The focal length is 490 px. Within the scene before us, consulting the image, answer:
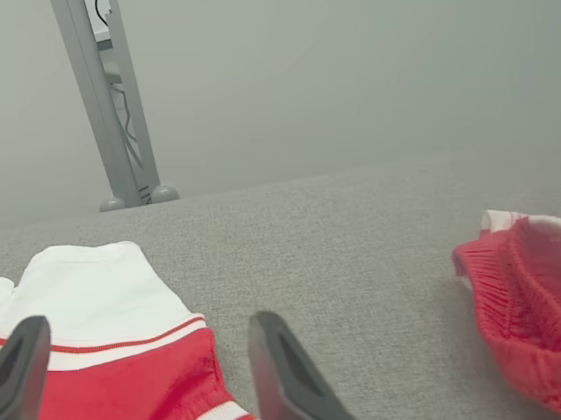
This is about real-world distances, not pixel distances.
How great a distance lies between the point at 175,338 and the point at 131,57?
0.464m

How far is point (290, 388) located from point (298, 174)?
24.08 inches

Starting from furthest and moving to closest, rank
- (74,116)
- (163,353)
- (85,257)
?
(74,116)
(85,257)
(163,353)

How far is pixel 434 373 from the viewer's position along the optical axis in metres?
0.222

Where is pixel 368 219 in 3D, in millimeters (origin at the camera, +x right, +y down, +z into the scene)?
(52, 7, 333)

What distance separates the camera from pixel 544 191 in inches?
13.51

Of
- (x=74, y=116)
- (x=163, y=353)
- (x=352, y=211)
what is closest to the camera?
(x=163, y=353)

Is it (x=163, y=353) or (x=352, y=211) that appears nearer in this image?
(x=163, y=353)

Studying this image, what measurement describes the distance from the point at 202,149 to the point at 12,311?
440 mm

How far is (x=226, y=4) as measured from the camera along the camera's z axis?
590mm

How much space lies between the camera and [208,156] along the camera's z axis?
66.6 centimetres

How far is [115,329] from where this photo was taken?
23.3 centimetres

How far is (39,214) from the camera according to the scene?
0.657 metres

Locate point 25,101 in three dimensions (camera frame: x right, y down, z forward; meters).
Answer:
(-0.316, -0.143, 0.588)

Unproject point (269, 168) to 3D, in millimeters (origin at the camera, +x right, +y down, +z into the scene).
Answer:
(-16, -54, 684)

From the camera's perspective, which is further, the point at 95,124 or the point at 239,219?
the point at 95,124

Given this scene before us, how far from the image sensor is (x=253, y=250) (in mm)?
310

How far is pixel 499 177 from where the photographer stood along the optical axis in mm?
364

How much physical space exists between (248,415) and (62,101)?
21.00 inches

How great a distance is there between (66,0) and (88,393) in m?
0.505

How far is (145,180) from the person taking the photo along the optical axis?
66.9cm

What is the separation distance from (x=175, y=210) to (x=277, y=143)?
316 millimetres
